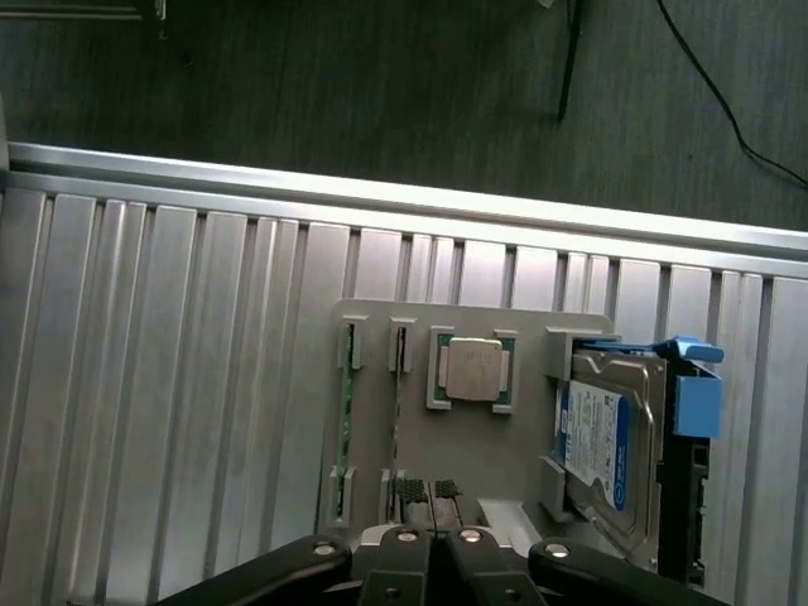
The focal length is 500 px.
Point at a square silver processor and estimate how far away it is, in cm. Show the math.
Position in the image: (472, 359)
Edges: (471, 338), (471, 400)
Size in the image = 400 − 338 = 62 px
Real size ≈ 4.4 cm
Distance from the camera = focal length × real size ÷ size in the image = 500 × 4.4 ÷ 62 = 35.5 cm
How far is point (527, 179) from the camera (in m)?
1.240
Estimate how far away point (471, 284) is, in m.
0.377
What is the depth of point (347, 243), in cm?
37.9
